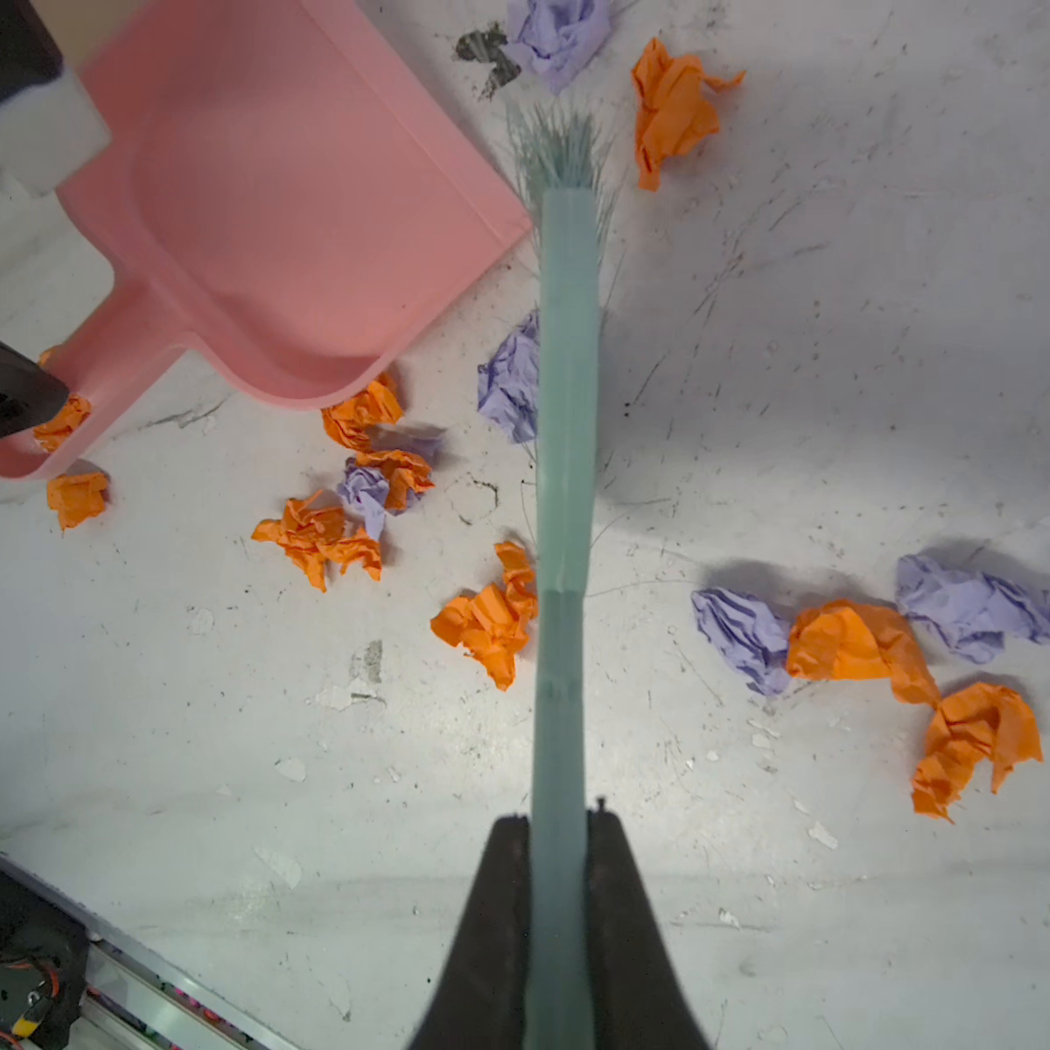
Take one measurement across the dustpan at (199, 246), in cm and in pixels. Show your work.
True span ~ 17.4 cm
Edges: (57, 376), (402, 63)
Span in pixels = sqrt((402 - 57)**2 + (376 - 63)**2) = 466 px
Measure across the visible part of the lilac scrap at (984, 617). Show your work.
True span ~ 2.5 cm
Edges: (973, 662), (996, 577)
Span in pixels = sqrt((996 - 973)**2 + (662 - 577)**2) = 88 px
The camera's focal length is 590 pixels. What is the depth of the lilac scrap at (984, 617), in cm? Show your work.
Depth = focal length * true span / span in pixels = 590 * 2.5 / 88 = 16.8 cm
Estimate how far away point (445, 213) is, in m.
0.243
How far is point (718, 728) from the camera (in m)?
0.219
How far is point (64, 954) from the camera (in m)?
0.332
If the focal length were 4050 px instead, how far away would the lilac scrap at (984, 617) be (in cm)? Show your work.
Depth = focal length * true span / span in pixels = 4050 * 2.5 / 88 = 115.1 cm
